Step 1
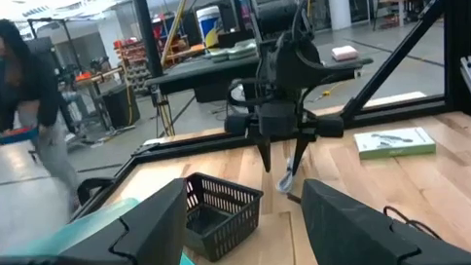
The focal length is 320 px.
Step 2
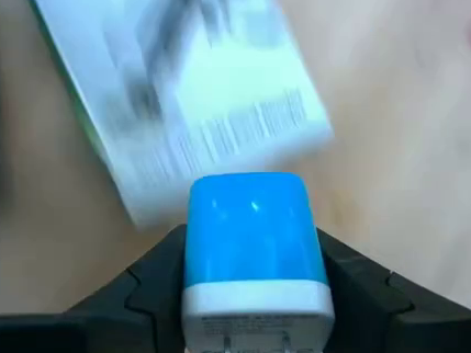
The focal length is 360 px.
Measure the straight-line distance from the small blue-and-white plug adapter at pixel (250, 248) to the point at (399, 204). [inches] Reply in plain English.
Estimated: 6.1 in.
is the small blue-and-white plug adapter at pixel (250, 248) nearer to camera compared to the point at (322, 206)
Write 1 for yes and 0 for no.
1
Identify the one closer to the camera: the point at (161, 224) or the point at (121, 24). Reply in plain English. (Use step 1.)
The point at (161, 224) is closer.
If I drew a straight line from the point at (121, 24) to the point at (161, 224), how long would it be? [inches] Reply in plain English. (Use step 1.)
My estimate is 214.1 in.
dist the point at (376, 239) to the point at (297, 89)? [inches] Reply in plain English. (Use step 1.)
It's about 15.0 in.
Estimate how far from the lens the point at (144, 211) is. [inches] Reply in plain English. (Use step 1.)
The camera is 3.0 in from the point at (144, 211).
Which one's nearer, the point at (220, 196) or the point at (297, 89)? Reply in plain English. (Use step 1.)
The nearer one is the point at (297, 89).
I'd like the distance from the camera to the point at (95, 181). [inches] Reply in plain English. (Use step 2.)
Its depth is about 6.0 in.
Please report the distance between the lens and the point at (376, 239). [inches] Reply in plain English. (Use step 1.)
Its depth is about 2.6 in.
